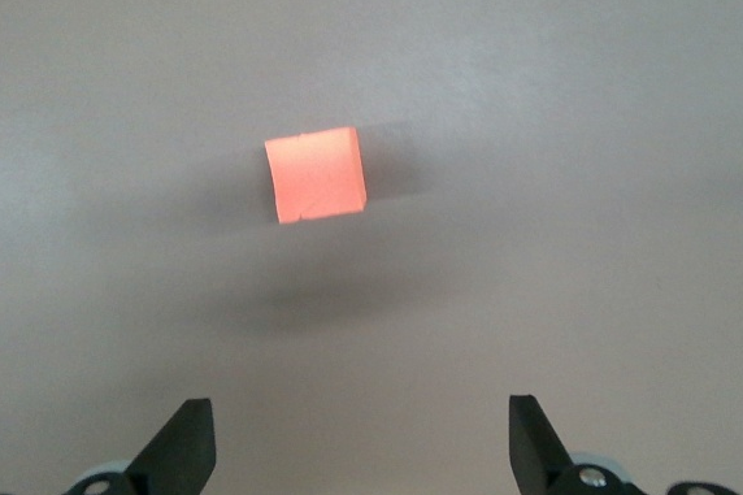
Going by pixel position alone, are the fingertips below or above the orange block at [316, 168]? below
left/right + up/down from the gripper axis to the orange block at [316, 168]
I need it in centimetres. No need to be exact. 5 cm left; 8 cm up
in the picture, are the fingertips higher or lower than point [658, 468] higher
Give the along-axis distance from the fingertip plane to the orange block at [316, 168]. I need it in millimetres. 215 mm
